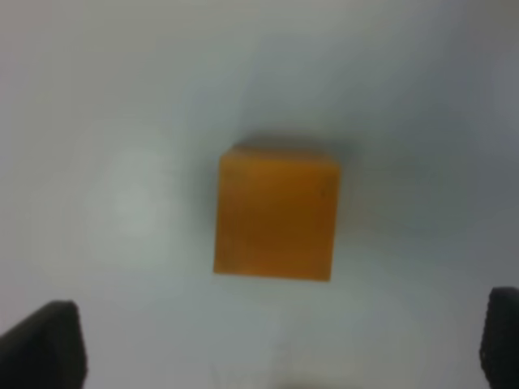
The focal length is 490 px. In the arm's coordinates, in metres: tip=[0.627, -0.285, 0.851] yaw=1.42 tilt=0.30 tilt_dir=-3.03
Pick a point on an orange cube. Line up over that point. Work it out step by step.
Orange cube: at (276, 214)
Going straight down, the gripper lands at: (274, 267)
Gap right in the picture ≈ 0.000 m
Gap up in the picture ≈ 0.018 m
Picture right, in the arm's axes = (cos(yaw), sin(yaw)) = (cos(1.42), sin(1.42)) = (0.150, 0.989)
Picture up, in the arm's axes = (-sin(yaw), cos(yaw)) = (-0.989, 0.150)
Move = gap right · picture right + gap up · picture up = 0.000 · (0.150, 0.989) + 0.018 · (-0.989, 0.150) = (-0.018, 0.003) m
New position = tip + move = (0.627, -0.285) + (-0.018, 0.003) = (0.609, -0.282) m
Distance to move = √((-0.018)² + 0.003²) = 0.018 m
Lined up before moving (within 0.02 m)? 0.018 < 0.02, so yes
